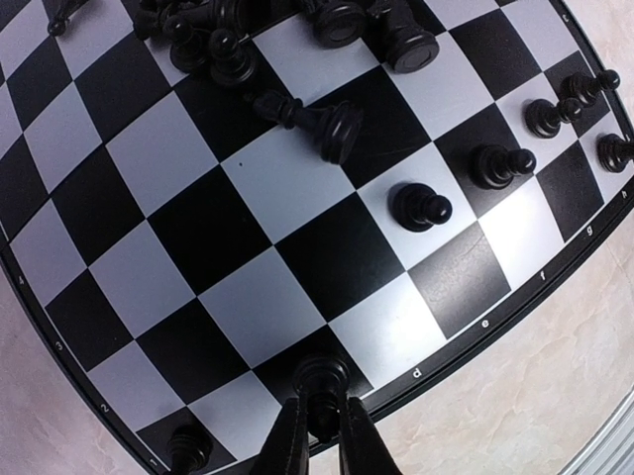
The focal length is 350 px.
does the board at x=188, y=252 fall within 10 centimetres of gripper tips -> yes
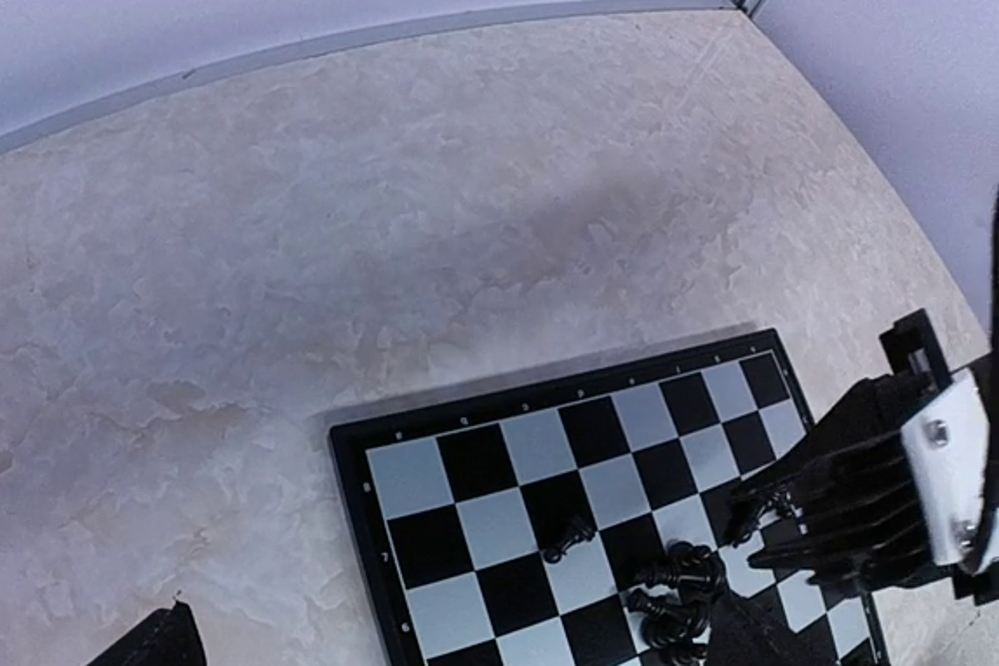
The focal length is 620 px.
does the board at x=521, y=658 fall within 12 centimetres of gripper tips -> no
